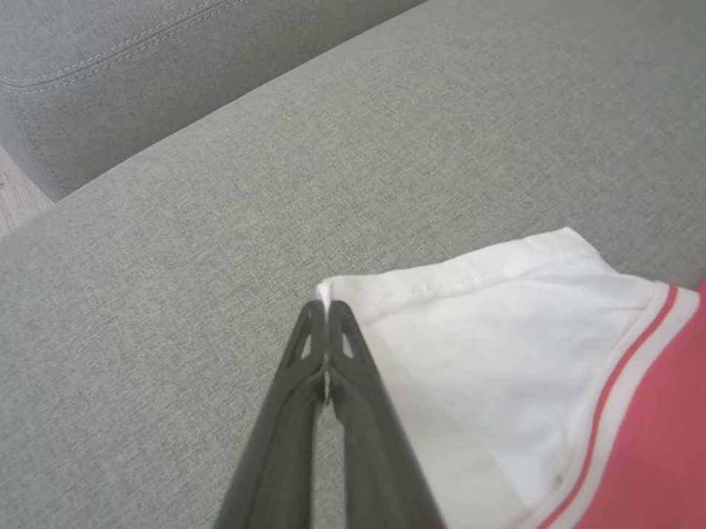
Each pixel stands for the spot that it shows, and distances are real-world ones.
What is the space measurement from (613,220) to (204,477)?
21.0 cm

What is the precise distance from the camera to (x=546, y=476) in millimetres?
128

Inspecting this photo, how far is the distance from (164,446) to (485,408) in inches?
4.93

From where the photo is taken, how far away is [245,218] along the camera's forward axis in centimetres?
16.9

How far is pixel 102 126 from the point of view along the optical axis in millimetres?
280

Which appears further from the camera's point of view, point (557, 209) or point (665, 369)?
point (557, 209)

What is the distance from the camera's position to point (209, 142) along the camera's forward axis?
19.3 cm

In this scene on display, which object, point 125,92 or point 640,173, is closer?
point 640,173

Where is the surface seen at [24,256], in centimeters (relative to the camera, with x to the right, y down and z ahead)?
(-16.7, -0.5, 16.7)

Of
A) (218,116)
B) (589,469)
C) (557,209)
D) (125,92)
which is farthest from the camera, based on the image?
(125,92)

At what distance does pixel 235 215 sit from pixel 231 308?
0.152 feet

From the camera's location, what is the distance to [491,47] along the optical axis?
0.217 m

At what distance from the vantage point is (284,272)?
0.158 meters

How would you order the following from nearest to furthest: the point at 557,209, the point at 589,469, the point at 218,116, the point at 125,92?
the point at 589,469 → the point at 557,209 → the point at 218,116 → the point at 125,92

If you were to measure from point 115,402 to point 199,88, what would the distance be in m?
0.272

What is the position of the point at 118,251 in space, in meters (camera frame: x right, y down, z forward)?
(-0.112, -0.006, 0.163)

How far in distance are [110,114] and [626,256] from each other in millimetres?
358

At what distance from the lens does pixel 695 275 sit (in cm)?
16.8

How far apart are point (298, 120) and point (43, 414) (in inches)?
7.19

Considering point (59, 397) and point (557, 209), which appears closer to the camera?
point (59, 397)

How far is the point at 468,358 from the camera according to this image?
0.467 ft

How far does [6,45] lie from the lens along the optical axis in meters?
0.243

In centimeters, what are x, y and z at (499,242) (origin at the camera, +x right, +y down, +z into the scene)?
(6.6, -1.0, 16.7)
